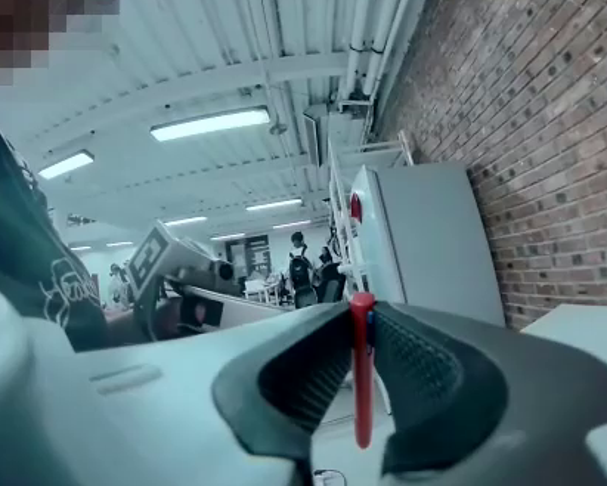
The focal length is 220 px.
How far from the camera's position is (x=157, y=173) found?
3513mm

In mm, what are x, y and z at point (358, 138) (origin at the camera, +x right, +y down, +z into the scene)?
(643, -1293, 2494)

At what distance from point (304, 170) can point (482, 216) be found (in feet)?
10.505

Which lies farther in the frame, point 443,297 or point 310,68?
point 310,68

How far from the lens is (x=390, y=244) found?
0.887m

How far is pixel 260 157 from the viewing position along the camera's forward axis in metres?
3.501

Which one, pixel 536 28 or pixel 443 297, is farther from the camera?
pixel 443 297

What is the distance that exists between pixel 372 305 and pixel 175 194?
473.1 cm

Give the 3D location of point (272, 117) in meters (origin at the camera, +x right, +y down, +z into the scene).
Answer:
(-0.371, -1.263, 2.101)

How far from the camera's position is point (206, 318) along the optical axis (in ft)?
0.601

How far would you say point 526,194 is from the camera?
1.945ft

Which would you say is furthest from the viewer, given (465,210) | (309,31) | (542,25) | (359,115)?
(359,115)

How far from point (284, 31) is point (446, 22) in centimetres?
128.4

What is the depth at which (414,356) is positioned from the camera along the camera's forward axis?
7.6 centimetres

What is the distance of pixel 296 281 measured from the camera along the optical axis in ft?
9.947

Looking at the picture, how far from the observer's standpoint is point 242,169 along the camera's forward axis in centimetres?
363.6

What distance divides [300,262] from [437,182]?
7.569 feet

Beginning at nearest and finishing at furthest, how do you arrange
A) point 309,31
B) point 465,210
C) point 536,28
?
point 536,28 → point 465,210 → point 309,31

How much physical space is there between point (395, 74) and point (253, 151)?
7.847 ft

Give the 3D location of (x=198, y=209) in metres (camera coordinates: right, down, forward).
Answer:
(-2.129, -0.615, 4.481)

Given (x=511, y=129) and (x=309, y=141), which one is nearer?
(x=511, y=129)

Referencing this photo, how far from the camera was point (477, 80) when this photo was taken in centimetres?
64.1

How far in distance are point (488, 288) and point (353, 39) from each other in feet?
5.628
